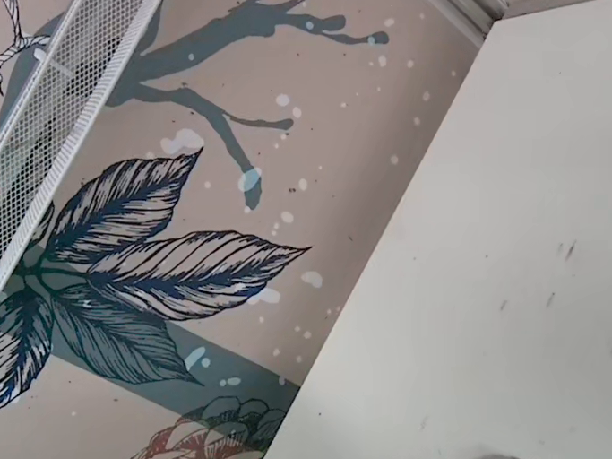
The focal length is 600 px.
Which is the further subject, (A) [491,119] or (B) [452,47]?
(B) [452,47]

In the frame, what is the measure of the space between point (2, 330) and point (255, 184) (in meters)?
0.295

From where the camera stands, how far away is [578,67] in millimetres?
533

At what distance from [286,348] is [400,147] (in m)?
0.259

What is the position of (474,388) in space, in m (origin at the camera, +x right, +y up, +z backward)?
(0.125, -0.113, -0.455)

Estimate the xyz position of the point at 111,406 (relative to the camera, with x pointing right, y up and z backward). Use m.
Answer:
(-0.211, -0.181, -0.635)

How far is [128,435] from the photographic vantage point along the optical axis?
64.6 cm

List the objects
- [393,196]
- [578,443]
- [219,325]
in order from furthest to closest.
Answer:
[393,196]
[219,325]
[578,443]

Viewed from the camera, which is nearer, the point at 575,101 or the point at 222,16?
the point at 575,101

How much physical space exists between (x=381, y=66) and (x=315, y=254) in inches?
8.34

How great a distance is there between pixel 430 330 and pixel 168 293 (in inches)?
11.10

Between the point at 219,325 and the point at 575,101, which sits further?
the point at 219,325

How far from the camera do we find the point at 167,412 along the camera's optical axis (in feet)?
2.165

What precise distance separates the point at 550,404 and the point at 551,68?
0.296m

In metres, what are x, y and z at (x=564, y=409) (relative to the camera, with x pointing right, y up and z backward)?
(0.164, -0.108, -0.389)

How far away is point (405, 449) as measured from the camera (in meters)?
0.481

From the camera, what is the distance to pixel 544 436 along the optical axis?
1.284ft

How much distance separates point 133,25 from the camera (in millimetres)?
511

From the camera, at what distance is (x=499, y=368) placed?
44.6 centimetres

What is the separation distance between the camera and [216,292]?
26.08 inches

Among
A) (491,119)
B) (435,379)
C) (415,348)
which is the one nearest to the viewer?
(435,379)

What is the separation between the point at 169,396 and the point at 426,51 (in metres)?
0.472

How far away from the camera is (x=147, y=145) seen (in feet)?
2.012
